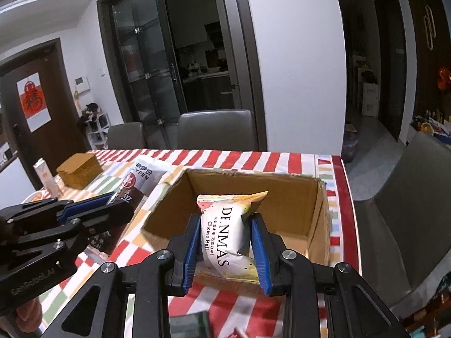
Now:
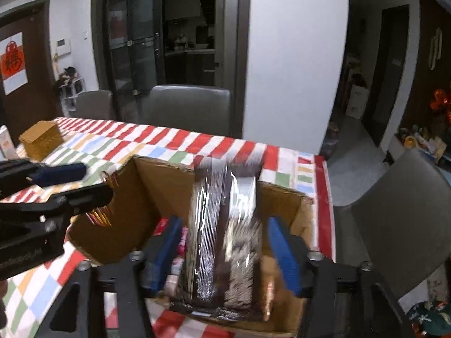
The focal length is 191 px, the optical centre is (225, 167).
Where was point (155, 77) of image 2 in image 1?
[177, 105]
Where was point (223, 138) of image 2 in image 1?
[251, 153]
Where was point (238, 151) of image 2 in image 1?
[266, 162]
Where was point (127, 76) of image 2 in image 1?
[149, 107]
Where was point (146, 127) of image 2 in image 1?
[181, 151]
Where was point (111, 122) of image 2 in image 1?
[146, 150]
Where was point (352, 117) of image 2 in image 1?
[369, 115]
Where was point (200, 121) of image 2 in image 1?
[229, 141]
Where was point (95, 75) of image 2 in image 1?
[118, 109]
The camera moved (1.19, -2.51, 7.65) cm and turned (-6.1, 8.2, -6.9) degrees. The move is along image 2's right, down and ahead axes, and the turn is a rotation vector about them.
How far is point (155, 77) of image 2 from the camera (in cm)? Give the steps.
Match in image 1: (177, 105)
Lens distortion: too large to triangulate
Depth ≈ 145.1 cm
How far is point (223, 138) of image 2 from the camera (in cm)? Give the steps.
Match in image 1: (251, 153)
Lens distortion: small
Corrected for the turn = (251, 153) rotated by (6.1, -8.2, 6.9) degrees = (226, 134)
Parallax in y = 134 - 138 = -4 px, too small to triangulate
Depth ≈ 56.0 cm
